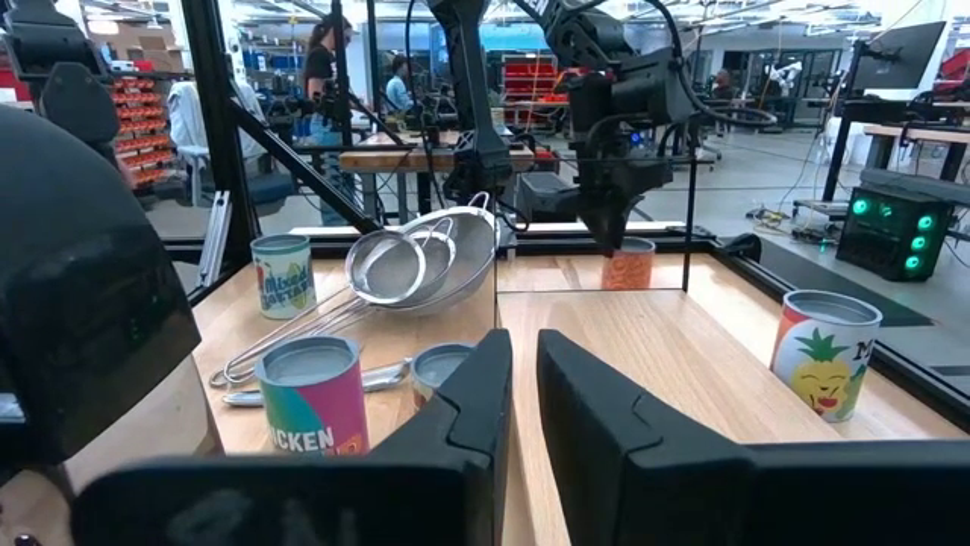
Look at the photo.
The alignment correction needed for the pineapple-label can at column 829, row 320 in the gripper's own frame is 247 millimetres right and 105 millimetres down.
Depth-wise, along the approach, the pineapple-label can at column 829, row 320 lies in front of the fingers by 232 millimetres.
